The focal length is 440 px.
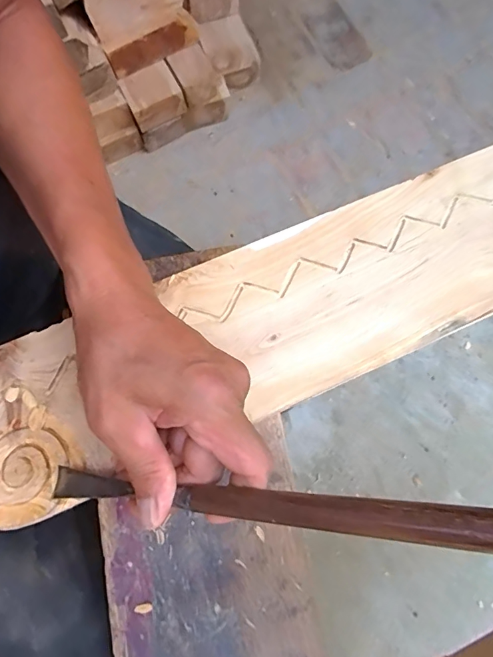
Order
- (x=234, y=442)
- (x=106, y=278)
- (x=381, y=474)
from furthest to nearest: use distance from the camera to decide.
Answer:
(x=381, y=474) > (x=106, y=278) > (x=234, y=442)

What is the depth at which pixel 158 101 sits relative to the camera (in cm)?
89.1

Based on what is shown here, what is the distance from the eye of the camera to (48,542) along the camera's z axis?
35.2cm

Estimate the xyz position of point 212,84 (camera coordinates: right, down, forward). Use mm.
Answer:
(-72, -525, 943)

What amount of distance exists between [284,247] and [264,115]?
832 millimetres

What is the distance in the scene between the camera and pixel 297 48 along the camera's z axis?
3.532ft

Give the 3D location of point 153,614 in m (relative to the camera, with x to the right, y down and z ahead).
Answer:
(-0.067, 0.205, 0.314)

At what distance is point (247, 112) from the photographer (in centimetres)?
103.1

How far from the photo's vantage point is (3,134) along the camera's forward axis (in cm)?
28.3

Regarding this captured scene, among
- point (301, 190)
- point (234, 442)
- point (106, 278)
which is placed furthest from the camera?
point (301, 190)

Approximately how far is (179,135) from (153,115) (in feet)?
0.342

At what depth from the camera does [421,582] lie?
0.812 metres

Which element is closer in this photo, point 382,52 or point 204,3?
point 204,3

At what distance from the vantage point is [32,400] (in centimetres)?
29.4

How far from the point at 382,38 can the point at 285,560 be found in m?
1.222

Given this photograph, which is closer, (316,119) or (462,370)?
(462,370)

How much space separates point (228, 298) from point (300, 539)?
18.5cm

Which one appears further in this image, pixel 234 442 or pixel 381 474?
pixel 381 474

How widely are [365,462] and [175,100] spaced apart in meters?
0.839

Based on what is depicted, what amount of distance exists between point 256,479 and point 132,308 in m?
0.113

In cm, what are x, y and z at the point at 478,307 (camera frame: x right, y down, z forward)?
(16.0, -1.5, 30.3)

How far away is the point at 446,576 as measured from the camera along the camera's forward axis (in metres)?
0.817

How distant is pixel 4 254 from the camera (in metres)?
0.371
